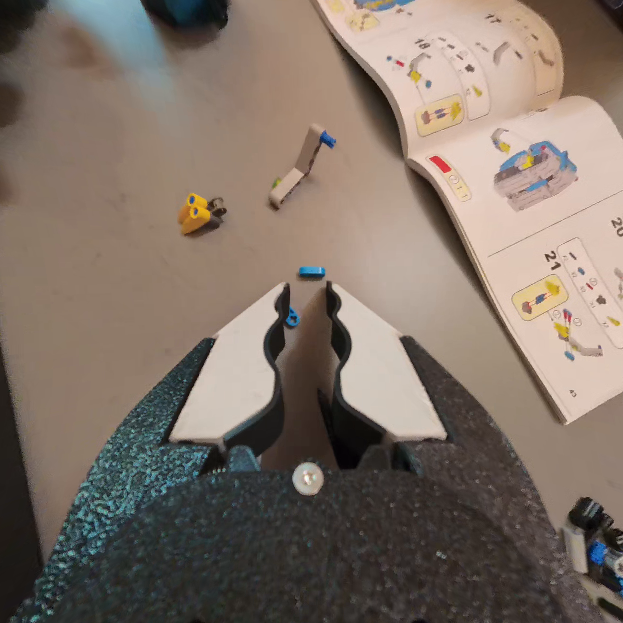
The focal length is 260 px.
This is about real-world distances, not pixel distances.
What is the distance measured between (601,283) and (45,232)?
1.116ft

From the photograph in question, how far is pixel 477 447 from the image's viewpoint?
6.0 centimetres

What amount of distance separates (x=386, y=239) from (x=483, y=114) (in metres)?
0.111

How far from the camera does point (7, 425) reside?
12.9 centimetres

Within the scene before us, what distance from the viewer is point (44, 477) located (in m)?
0.131

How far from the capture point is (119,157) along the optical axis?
16.7 cm

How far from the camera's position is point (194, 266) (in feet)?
0.514

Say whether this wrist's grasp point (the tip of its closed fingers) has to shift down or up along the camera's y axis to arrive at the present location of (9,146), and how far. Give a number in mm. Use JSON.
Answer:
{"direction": "up", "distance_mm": 88}

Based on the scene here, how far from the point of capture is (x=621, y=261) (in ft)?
0.543

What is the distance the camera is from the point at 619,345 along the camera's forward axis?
0.513ft

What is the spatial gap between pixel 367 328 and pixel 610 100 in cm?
27.6

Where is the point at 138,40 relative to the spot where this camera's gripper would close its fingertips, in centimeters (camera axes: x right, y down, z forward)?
(-12.1, -17.6, 3.2)

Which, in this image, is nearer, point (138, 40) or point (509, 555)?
point (509, 555)

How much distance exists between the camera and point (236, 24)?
19.1 centimetres

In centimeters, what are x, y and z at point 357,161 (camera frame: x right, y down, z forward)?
(3.1, -10.1, 17.6)

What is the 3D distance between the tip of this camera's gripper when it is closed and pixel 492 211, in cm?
12.0

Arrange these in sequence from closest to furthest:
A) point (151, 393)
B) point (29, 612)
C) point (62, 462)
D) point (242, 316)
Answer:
point (29, 612) < point (151, 393) < point (242, 316) < point (62, 462)

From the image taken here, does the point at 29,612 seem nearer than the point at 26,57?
Yes

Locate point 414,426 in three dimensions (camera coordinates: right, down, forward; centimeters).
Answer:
(2.6, 2.9, 6.5)

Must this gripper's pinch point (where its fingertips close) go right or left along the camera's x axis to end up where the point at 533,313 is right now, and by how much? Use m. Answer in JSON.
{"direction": "right", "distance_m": 0.134}

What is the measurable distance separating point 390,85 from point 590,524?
0.891 ft

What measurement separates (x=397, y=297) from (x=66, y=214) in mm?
206

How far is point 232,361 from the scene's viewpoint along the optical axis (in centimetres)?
8.3

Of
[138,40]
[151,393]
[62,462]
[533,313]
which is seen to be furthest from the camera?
[138,40]

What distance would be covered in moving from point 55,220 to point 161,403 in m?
0.163

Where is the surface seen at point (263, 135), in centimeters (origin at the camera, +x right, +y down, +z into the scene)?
(-3.2, -11.8, 17.5)

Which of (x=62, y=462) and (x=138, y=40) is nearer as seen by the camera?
(x=62, y=462)
